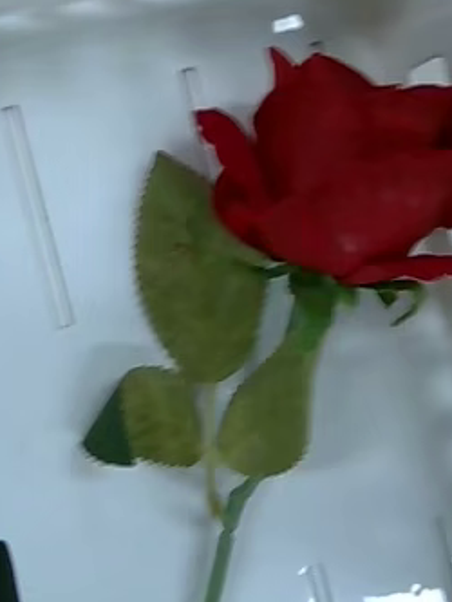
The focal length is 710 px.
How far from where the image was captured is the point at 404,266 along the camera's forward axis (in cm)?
20.4

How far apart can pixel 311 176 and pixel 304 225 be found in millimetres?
14

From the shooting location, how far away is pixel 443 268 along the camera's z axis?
20.8 centimetres

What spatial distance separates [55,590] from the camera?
24.6cm

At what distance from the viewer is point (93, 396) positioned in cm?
24.2

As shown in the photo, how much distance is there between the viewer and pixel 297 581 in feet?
0.843

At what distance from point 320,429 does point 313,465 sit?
0.013m

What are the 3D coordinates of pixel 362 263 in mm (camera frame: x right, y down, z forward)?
(39, -11, 200)

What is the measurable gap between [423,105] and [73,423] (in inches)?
5.90

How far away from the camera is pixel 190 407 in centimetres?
24.0

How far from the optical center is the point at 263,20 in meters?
0.241

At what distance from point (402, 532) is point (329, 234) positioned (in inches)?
5.02

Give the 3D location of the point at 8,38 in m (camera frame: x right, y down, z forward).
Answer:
(-0.072, -0.086, 0.229)

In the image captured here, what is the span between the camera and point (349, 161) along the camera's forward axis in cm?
18.9

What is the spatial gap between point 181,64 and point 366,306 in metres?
0.107

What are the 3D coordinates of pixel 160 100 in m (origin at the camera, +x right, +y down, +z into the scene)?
(-0.023, -0.069, 0.238)

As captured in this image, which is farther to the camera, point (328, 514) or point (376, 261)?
point (328, 514)

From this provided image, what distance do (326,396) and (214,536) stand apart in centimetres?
6.0

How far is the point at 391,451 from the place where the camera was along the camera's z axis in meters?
0.259
